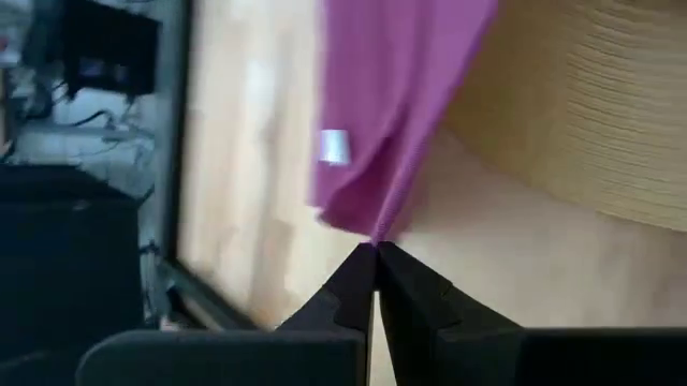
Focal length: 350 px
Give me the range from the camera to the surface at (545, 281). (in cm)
About 19.2 centimeters from the camera.
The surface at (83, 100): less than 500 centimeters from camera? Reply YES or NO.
YES
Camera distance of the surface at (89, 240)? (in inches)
About 88.6 inches from the camera.
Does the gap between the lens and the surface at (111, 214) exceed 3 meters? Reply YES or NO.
NO
